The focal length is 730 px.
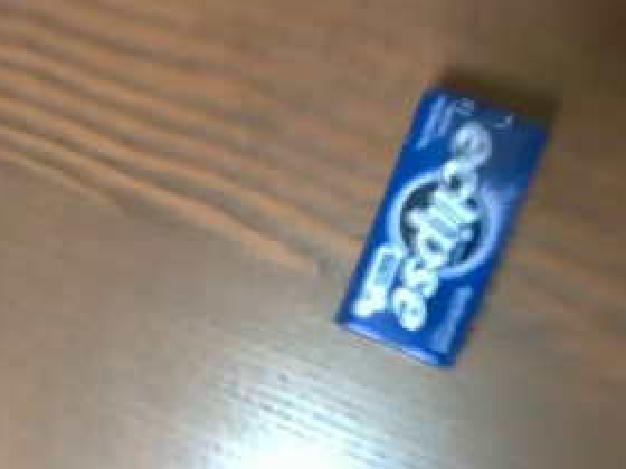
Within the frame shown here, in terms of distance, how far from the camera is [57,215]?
0.27m

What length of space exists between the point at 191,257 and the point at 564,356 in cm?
13.0

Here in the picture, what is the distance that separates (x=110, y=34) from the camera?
262 millimetres

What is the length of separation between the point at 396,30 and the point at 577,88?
0.197 ft

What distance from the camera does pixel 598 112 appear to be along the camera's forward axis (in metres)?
0.22

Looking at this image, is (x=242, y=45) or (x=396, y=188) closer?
(x=396, y=188)

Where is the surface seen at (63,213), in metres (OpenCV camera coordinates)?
(-0.089, -0.007, 0.268)

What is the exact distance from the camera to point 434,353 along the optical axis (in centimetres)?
21.3

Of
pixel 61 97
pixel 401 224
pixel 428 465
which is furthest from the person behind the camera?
pixel 61 97

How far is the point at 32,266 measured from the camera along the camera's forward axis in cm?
27.2

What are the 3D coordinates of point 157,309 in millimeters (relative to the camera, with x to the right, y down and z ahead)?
(-55, 27, 260)

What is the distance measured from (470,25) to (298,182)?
74 millimetres

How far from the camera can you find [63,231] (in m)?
0.27

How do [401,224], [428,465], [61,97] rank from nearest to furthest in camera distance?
[401,224], [428,465], [61,97]

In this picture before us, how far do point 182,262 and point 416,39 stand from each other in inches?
4.30

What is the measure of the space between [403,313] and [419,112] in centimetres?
5.9

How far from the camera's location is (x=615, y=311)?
221 millimetres

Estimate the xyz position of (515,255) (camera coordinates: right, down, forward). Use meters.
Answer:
(0.065, 0.007, 0.229)

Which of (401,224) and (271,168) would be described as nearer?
(401,224)

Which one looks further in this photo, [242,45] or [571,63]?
[242,45]

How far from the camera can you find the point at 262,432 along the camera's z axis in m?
0.25

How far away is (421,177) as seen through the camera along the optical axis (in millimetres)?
214

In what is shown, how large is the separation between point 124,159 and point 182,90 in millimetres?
32
